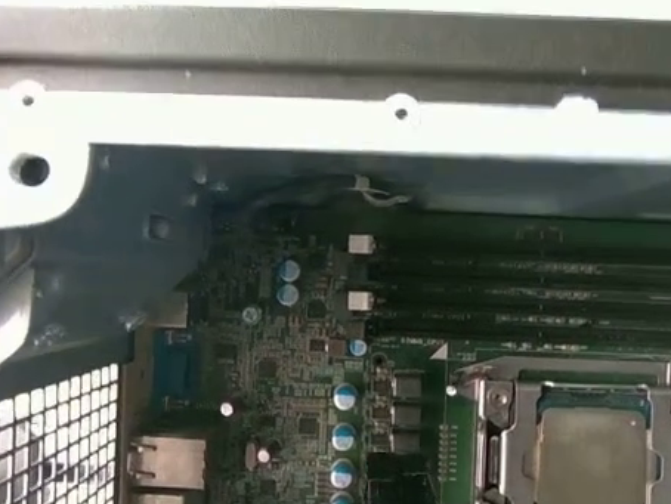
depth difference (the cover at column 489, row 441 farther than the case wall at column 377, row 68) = 14.0 cm
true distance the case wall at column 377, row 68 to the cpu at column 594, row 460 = 18.9 cm
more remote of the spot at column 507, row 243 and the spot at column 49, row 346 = the spot at column 507, row 243
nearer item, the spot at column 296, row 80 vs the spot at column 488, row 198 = the spot at column 296, row 80
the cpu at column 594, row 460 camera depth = 20.9 cm
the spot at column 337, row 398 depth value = 21.5 cm
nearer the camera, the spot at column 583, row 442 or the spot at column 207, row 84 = the spot at column 207, row 84
